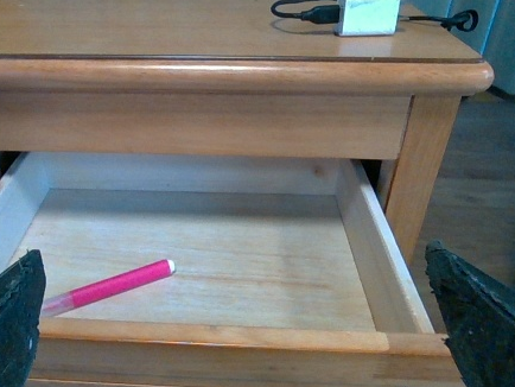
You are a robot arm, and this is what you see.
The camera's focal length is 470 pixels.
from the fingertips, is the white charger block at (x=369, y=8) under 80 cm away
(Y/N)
Y
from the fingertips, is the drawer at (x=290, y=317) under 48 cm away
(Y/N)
Y
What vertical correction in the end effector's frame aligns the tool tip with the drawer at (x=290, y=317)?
down 24.4 cm
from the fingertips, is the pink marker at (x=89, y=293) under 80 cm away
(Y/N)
Y
